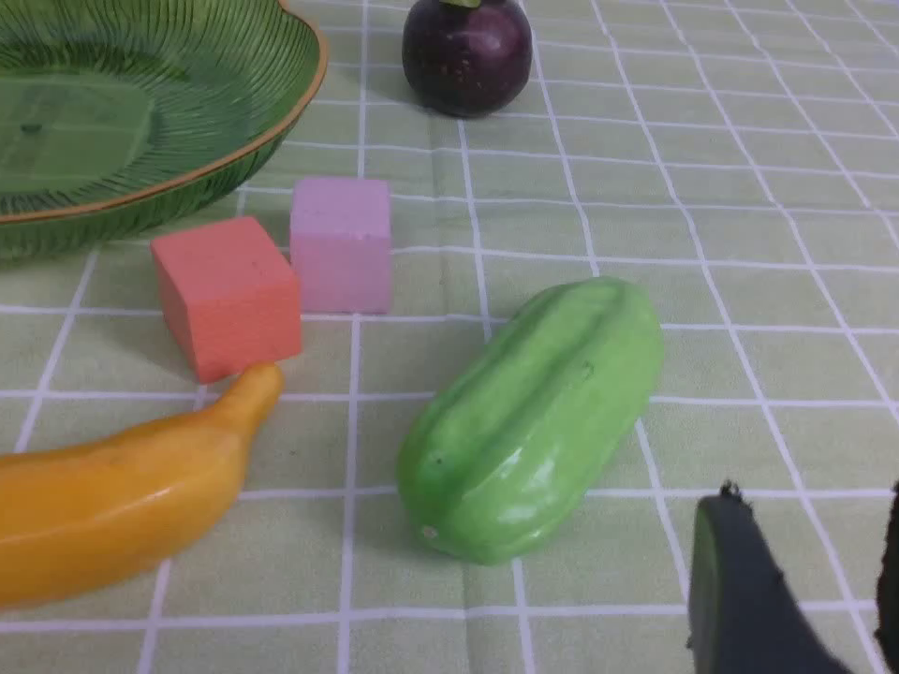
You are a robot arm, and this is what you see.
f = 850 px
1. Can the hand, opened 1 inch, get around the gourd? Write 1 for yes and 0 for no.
0
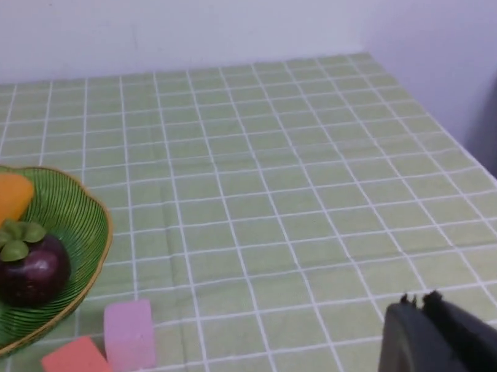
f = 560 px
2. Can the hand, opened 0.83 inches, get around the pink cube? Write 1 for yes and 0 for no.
0
